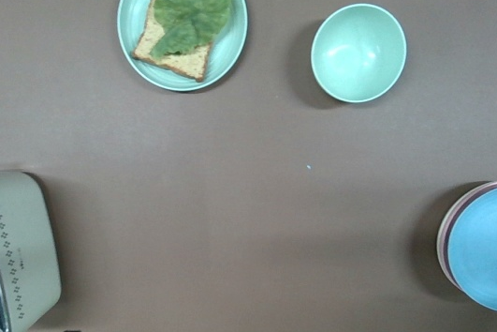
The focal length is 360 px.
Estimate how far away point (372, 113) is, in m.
0.582
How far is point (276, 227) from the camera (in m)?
0.622
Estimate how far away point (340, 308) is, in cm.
64.2
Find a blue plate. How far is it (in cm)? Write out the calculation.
Position in the image: (478, 236)
Endpoints: (477, 197), (477, 301)
Size in pixels = 301 - 197 = 104 px
Physical size ~ 17.0 cm
Depth = focal length * physical size / size in pixels = 360 * 17.0 / 104 = 58.8 cm
